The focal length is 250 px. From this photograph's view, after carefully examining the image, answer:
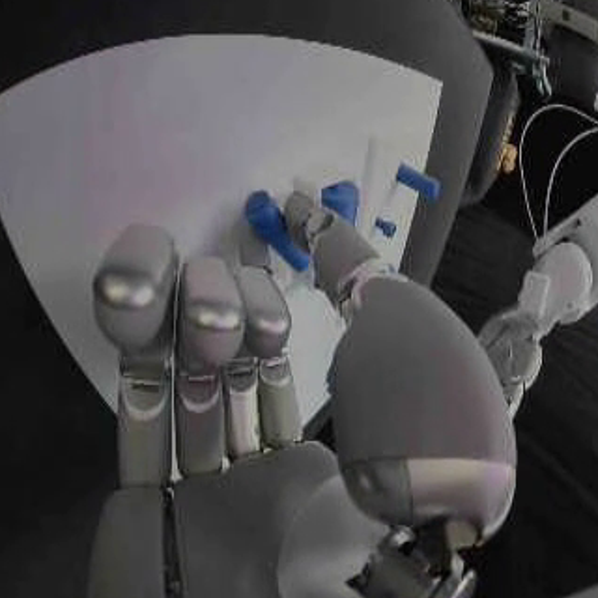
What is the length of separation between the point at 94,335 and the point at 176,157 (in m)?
0.08

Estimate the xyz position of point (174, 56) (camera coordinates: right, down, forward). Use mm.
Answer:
(-50, -78, 75)

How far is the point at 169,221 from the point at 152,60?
58 mm

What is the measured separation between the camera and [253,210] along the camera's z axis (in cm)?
13.0

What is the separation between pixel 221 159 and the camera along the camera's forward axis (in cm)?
11.2

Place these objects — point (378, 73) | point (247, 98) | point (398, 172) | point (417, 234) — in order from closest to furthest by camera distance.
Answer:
1. point (247, 98)
2. point (378, 73)
3. point (398, 172)
4. point (417, 234)

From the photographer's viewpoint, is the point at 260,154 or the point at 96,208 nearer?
the point at 96,208

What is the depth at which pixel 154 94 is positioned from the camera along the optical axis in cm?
7.7

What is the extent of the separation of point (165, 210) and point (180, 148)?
2.4cm

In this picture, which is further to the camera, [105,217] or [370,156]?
[370,156]

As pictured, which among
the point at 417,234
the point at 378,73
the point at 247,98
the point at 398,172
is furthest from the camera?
the point at 417,234

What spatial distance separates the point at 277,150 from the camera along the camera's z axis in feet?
0.43

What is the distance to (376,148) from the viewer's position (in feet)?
0.64

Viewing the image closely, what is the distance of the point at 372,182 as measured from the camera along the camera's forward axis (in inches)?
8.16

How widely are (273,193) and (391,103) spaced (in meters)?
0.14

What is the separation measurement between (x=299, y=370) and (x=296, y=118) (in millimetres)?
207

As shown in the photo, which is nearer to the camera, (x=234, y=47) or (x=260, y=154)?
(x=234, y=47)

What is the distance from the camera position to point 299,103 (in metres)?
0.13

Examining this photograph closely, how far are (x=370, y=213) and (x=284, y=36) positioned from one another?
5.96 inches

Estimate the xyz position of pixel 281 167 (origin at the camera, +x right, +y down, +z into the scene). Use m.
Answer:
(-0.010, -0.062, 0.140)

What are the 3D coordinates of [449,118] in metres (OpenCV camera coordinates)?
(0.228, -0.220, 0.303)

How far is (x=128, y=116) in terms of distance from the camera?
0.242 ft

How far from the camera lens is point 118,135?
0.07 m
